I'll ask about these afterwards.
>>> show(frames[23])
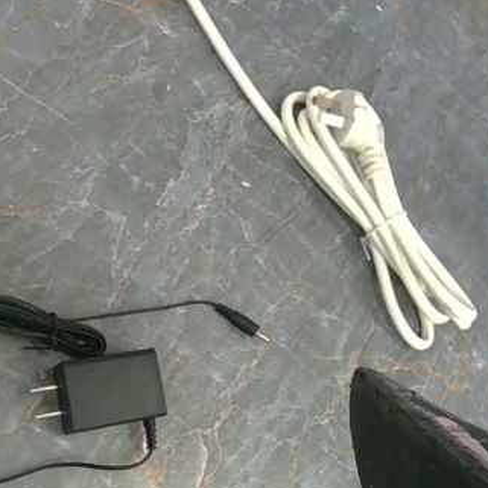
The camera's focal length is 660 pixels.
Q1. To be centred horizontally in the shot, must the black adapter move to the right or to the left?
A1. Right.

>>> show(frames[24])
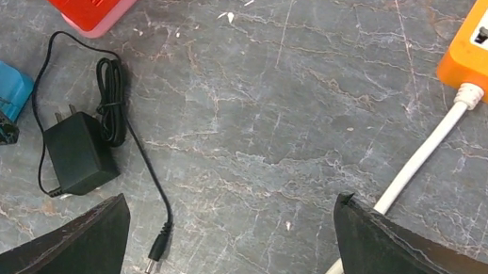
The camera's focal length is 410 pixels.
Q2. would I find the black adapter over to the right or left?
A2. Left.

